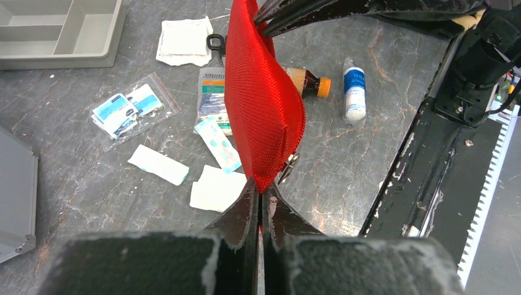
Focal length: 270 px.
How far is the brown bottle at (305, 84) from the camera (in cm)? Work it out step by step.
Real span ≈ 3.9 cm
Edges: (304, 96), (307, 70)
Span in pixels = √((307 − 304)² + (96 − 70)²) = 26 px
Distance = focal length × real span ÷ span in pixels = 270 × 3.9 ÷ 26 = 40.5 cm
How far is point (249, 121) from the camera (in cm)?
12.4
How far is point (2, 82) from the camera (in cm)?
44.7
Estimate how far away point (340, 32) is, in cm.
48.2
